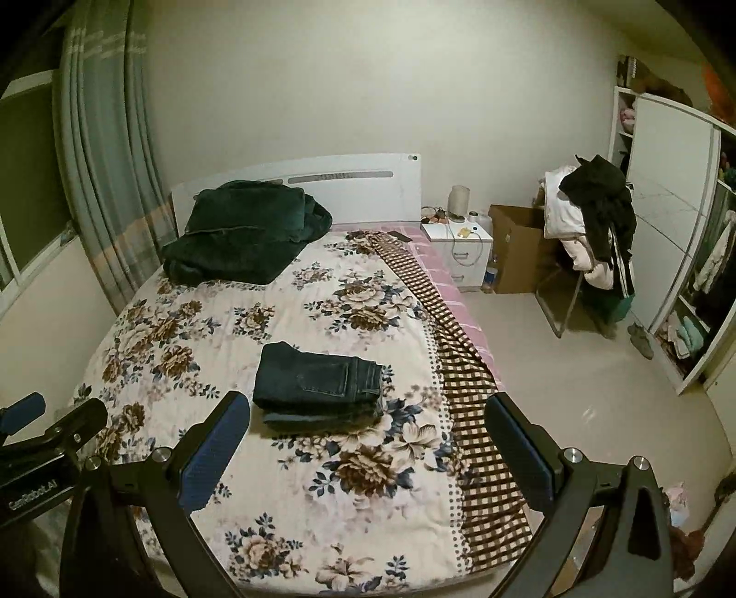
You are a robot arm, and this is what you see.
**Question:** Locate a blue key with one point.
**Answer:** I can't find the blue key in this picture.

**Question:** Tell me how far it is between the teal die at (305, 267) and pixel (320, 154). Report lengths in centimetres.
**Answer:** I'd need a view that shows the teal die, and this one doesn't.

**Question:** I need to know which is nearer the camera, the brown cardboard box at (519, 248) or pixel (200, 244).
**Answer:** pixel (200, 244)

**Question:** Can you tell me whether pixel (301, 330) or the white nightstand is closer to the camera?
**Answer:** pixel (301, 330)

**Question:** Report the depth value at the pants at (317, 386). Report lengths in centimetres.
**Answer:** 68 centimeters

